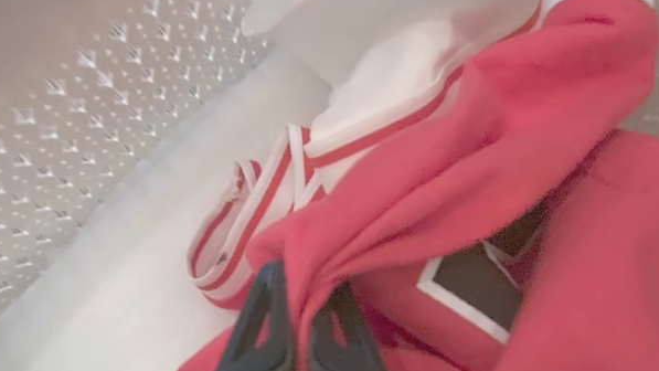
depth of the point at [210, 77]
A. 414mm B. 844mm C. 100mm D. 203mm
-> D. 203mm
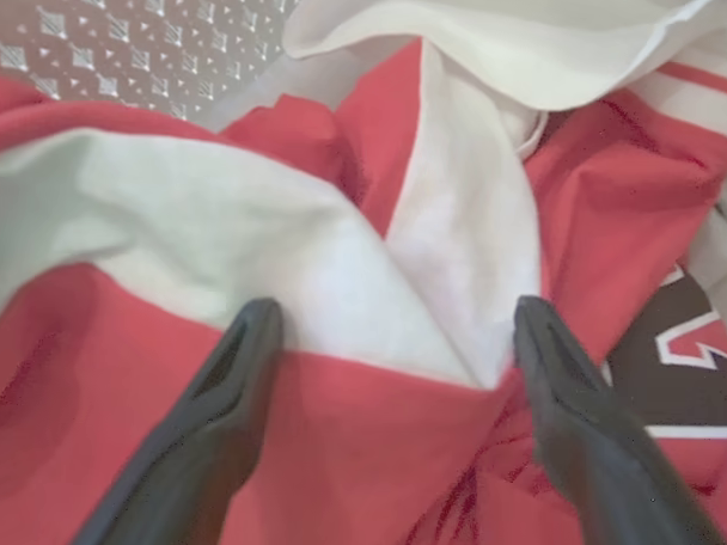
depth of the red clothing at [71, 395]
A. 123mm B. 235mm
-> A. 123mm
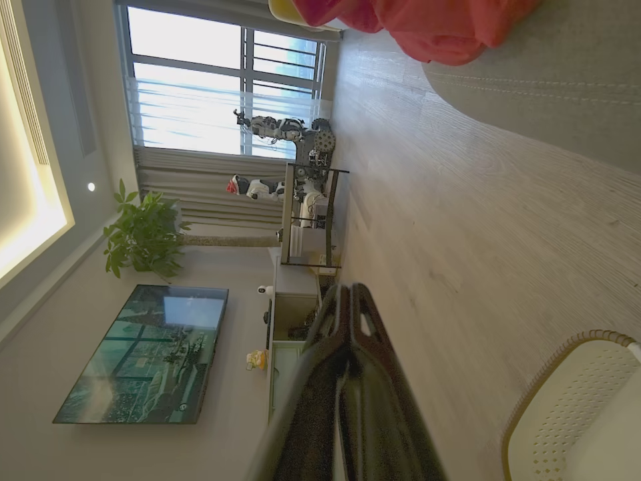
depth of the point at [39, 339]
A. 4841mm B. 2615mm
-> B. 2615mm
